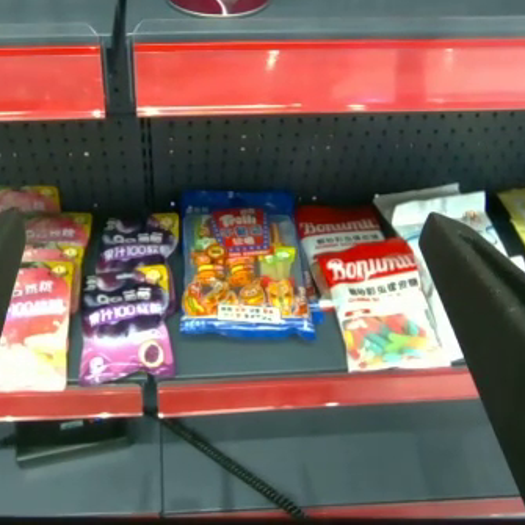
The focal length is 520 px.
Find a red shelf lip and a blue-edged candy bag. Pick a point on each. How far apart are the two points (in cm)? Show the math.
Red shelf lip: at (521, 72), depth: about 29.5 cm
Blue-edged candy bag: at (245, 292), depth: about 63.1 cm
Offset across the image: about 19.7 cm
Depth offset = 63.1 - 29.5 = 33.6 cm
Total distance = sqrt(offset across the image^2 + depth offset^2) = sqrt(19.7^2 + 33.6^2) = 38.9 cm
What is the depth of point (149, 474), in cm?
88.9
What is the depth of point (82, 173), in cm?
72.4
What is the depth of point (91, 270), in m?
0.683
